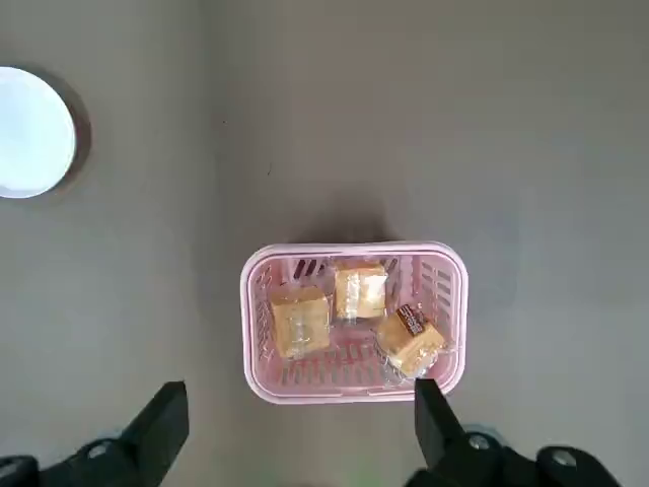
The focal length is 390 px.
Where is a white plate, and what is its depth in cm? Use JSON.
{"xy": [37, 126], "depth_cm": 57.0}
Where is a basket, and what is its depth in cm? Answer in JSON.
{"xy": [427, 273], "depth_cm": 58.7}
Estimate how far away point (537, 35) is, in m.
0.566
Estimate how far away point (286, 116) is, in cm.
58.0
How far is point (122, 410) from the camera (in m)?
0.643
